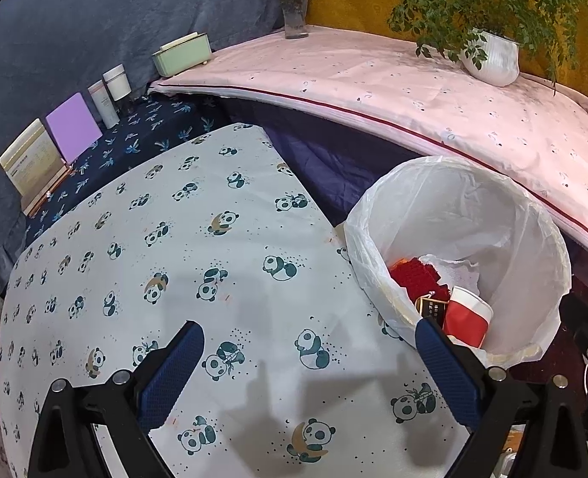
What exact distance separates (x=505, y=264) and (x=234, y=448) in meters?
0.38

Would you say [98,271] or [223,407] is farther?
[98,271]

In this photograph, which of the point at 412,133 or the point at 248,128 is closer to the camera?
the point at 412,133

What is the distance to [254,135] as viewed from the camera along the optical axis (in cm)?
40.2

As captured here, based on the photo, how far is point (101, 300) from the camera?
245 mm

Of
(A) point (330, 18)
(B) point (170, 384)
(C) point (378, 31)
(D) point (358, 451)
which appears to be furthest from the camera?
(A) point (330, 18)

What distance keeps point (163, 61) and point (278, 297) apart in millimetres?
859

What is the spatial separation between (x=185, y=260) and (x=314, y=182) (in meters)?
0.58

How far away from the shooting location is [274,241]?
257mm

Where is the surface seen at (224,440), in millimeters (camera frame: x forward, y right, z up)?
(151, -55, -152)

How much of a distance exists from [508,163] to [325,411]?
1.115 feet

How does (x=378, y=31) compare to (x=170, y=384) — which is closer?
(x=170, y=384)

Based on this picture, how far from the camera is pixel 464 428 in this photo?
0.410 feet

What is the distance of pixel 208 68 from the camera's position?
2.173ft

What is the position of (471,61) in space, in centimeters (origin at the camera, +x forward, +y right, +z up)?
(41.0, 41.8, 43.1)

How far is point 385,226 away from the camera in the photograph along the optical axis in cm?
31.9

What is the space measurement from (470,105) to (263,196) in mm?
399

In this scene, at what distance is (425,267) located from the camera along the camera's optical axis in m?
0.35

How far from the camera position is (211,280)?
0.24 meters

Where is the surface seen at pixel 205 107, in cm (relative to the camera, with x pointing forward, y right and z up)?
(68.7, -26.8, 39.4)

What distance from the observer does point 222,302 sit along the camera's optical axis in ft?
0.73

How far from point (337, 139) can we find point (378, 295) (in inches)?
18.97

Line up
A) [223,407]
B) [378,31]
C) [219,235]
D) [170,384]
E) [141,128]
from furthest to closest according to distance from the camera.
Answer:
[378,31] → [141,128] → [219,235] → [223,407] → [170,384]
